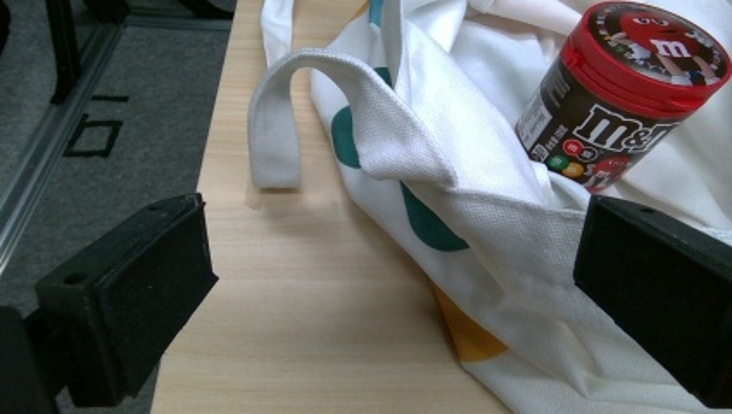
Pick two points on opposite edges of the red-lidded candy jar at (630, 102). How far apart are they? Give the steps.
True span ≈ 5.8 cm
Edges: (560, 56), (670, 129)
Span in the image = √((670 − 560)² + (129 − 56)²) = 132 px
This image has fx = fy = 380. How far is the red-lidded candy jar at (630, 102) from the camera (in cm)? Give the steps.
Distance from the camera = focal length × true span ÷ span in the image = 380 × 5.8 ÷ 132 = 16.7 cm
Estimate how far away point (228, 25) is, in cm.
118.7
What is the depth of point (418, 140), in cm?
11.4
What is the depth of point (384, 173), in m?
0.121
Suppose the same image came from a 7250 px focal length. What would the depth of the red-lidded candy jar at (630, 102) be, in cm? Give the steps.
Distance from the camera = focal length × true span ÷ span in the image = 7250 × 5.8 ÷ 132 = 318.6 cm
